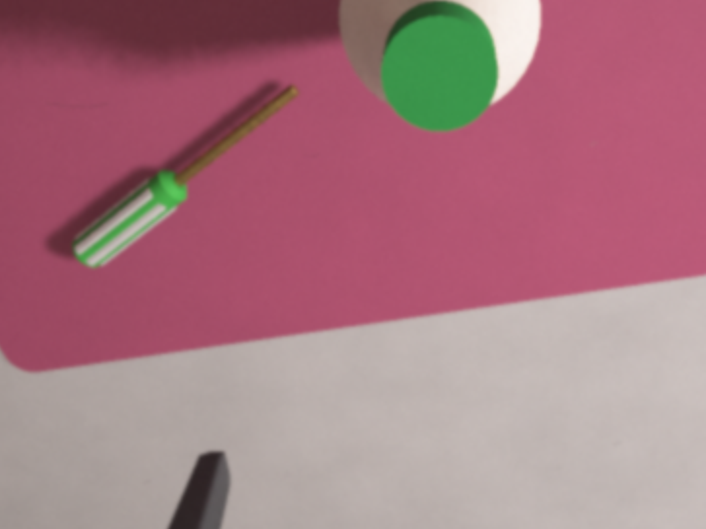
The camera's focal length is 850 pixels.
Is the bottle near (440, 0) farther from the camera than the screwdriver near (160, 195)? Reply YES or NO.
NO
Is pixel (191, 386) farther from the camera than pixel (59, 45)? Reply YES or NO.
YES
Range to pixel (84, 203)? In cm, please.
41.0cm
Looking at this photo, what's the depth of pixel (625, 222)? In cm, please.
39.1cm
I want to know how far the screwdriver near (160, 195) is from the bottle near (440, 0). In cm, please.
19.7cm
